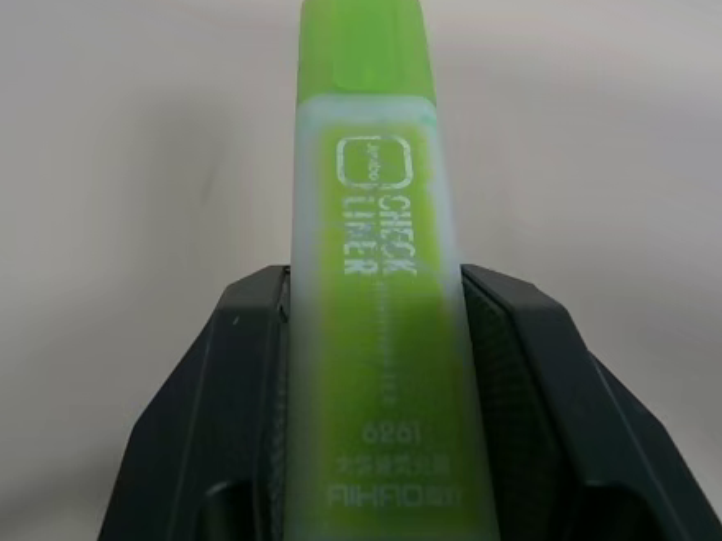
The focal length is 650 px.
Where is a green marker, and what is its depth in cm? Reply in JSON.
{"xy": [391, 523], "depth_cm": 7.1}
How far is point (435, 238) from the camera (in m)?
0.09
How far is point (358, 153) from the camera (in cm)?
10.0
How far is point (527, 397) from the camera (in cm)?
6.6
